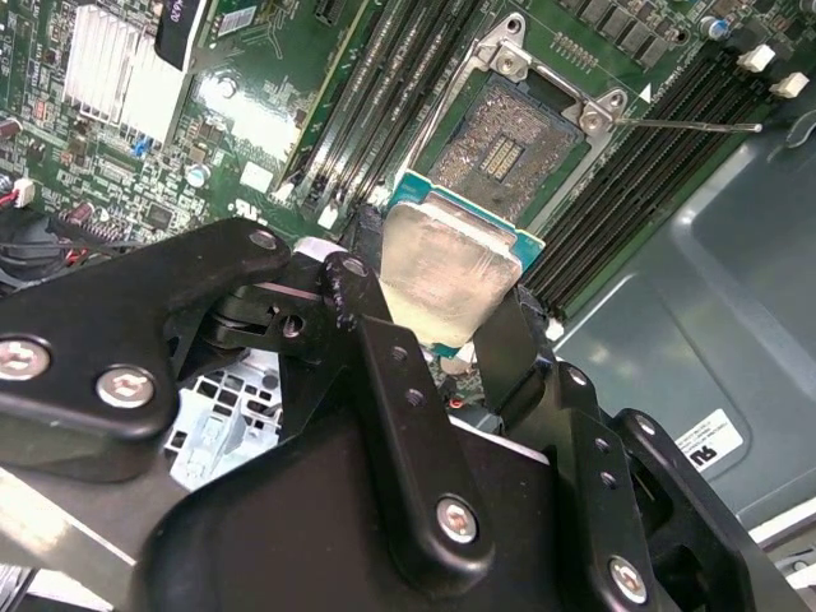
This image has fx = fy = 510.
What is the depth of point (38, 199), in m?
0.252
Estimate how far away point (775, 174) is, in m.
0.213
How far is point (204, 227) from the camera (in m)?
0.098
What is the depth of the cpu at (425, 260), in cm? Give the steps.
Physical span ≈ 4.1 cm
Edge pixels: (381, 235), (499, 302)
Span in pixels = √((499 - 381)² + (302 - 235)²) = 136 px
Distance from the camera = focal length · physical span / span in pixels = 510 · 4.1 / 136 = 15.4 cm
